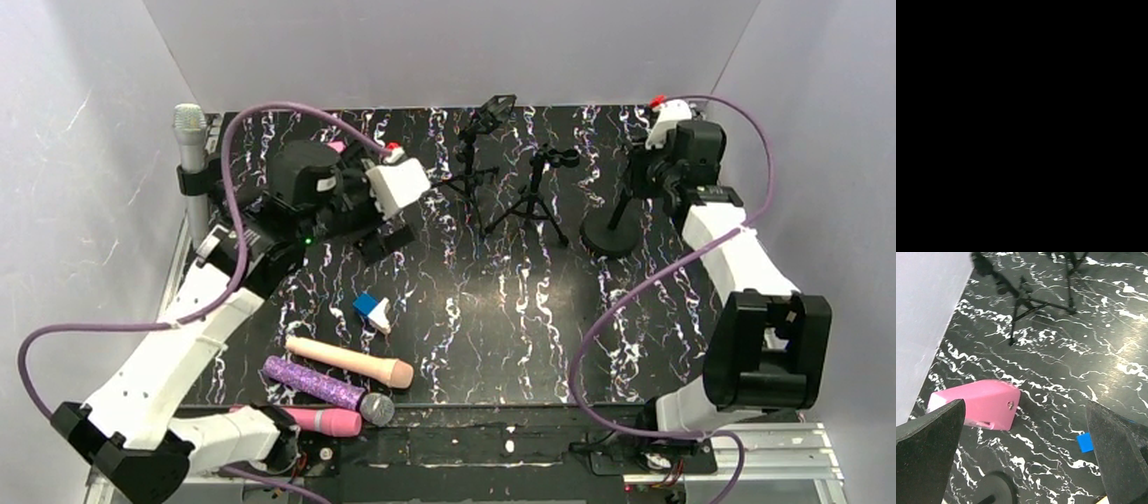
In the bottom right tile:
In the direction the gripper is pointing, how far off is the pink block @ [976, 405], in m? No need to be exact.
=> Approximately 0.13 m.
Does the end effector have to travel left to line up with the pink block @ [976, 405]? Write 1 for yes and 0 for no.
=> 1
